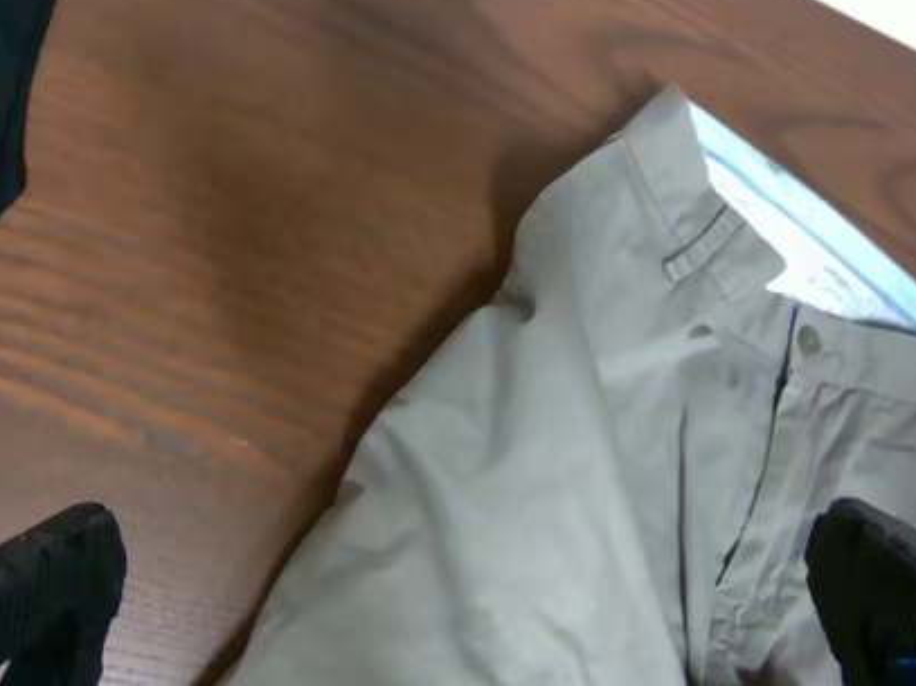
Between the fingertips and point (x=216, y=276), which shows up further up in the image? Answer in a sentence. In the image, point (x=216, y=276) appears further up.
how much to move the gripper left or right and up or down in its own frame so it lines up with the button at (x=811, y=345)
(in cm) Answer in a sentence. The sideways and vertical offset from the gripper's axis to the button at (x=811, y=345) is 18.0cm right and 12.7cm down.
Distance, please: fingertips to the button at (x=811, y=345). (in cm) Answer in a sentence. The button at (x=811, y=345) lies roughly 34.2cm from the fingertips.
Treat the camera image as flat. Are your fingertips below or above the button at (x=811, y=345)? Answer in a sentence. In the camera image, the fingertips are below the button at (x=811, y=345).
